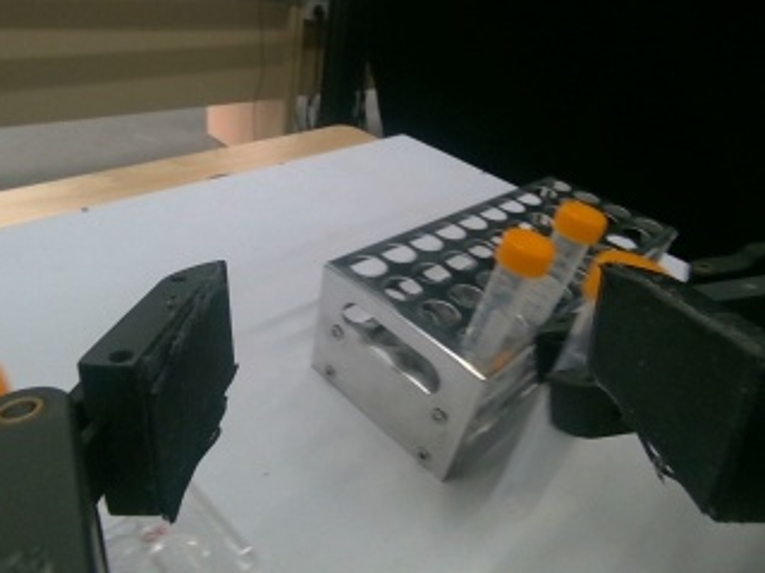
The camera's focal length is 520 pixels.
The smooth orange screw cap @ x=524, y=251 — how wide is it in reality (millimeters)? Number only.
20
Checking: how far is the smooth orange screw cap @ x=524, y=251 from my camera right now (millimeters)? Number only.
196
